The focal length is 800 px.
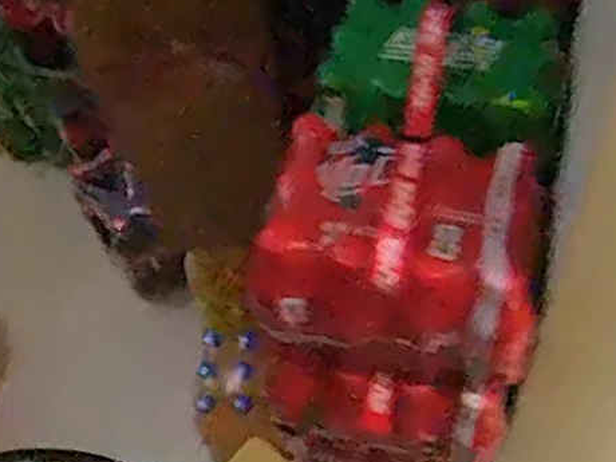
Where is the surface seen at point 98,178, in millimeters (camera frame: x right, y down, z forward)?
(-420, -105, 1700)

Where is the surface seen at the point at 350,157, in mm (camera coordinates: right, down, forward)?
(37, -64, 698)

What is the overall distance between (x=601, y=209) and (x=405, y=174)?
0.577 ft

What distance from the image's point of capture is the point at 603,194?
54.6 centimetres

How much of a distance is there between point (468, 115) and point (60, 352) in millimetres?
1360

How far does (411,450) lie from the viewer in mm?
840

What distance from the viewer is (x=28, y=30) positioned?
166.1 centimetres

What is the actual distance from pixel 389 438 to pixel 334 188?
0.29 meters

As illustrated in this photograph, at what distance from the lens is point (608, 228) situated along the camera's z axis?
568 mm

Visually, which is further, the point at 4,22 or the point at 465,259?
the point at 4,22

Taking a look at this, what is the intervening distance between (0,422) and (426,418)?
1.16 meters

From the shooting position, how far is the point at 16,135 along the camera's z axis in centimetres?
193.8

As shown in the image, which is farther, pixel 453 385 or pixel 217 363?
pixel 217 363

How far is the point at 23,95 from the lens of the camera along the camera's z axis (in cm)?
181.8

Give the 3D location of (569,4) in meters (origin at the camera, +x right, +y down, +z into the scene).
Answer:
(0.256, -0.222, 0.767)

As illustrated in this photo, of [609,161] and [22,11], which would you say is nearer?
[609,161]

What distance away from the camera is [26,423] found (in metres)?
1.69

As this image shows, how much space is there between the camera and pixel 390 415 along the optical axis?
0.78 metres

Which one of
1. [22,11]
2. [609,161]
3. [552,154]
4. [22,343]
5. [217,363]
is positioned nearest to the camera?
[609,161]

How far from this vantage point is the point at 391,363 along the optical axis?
2.366ft

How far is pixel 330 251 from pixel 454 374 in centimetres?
17.6

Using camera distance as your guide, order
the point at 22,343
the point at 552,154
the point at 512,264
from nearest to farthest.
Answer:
the point at 512,264, the point at 552,154, the point at 22,343

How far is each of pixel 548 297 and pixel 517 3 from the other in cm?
31.8
